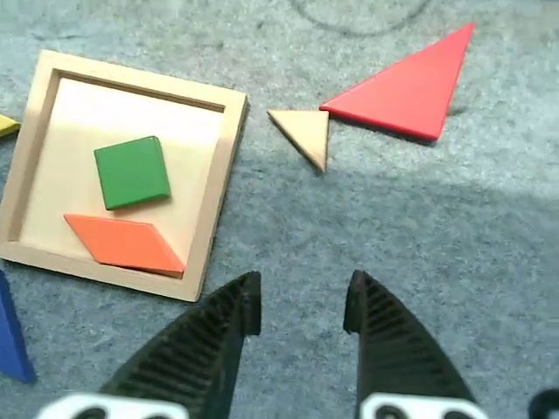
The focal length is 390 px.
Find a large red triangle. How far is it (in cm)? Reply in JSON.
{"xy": [404, 99], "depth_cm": 21.7}
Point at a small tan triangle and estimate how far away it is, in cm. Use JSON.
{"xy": [306, 127], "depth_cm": 21.7}
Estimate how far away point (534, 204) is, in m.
0.22
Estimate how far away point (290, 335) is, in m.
0.22
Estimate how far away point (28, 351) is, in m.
0.23
